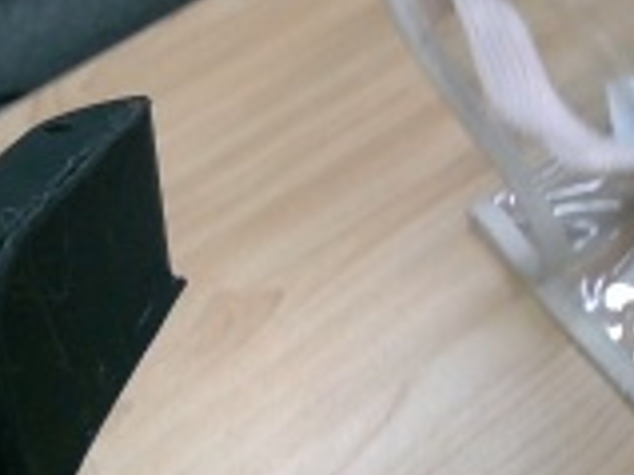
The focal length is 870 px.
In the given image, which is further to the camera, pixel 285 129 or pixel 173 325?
pixel 285 129

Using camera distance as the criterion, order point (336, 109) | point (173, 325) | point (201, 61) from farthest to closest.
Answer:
point (201, 61)
point (336, 109)
point (173, 325)

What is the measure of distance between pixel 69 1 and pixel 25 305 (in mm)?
1671

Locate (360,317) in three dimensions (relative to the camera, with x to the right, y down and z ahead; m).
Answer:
(0.017, 0.029, 0.322)

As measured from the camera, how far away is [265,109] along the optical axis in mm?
395

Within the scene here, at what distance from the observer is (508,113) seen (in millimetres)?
212

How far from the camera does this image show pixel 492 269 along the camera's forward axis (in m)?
0.315

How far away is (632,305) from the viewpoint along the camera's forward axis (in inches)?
11.37

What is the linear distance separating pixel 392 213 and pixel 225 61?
5.13 inches

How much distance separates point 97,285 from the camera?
89 millimetres

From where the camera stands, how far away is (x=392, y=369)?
0.306 meters

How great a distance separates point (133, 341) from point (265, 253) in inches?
10.03

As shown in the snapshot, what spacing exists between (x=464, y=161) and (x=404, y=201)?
0.030 meters

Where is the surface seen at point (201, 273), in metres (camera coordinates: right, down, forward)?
(-0.044, 0.014, 0.355)

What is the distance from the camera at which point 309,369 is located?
0.317 metres

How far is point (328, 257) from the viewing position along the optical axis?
1.117 ft

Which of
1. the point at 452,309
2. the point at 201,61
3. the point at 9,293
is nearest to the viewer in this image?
the point at 9,293

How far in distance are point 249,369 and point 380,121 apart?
0.119 m

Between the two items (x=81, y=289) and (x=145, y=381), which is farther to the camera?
(x=145, y=381)

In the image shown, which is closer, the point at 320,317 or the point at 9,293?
the point at 9,293

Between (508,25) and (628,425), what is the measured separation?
13.5 cm

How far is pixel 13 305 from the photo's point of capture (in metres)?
0.075

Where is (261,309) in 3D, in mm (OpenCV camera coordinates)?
(-20, 27, 337)
